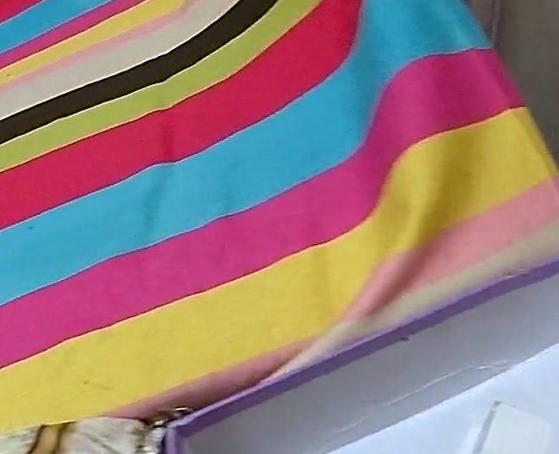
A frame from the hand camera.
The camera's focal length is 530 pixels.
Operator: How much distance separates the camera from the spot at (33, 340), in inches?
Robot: 9.5 in
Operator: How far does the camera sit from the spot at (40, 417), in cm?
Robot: 21.0 cm
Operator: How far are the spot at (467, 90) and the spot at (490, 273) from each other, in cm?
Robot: 10.1 cm
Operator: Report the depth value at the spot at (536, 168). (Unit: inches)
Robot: 10.7 in
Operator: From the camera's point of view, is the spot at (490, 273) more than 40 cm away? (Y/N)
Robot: N
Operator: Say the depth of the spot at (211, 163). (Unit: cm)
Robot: 31.7 cm
